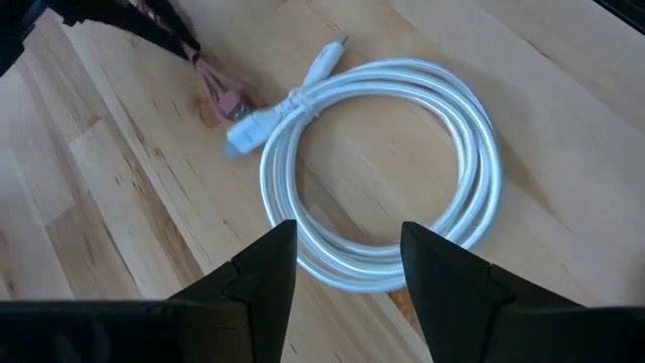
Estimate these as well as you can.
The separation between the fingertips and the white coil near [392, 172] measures 113mm.
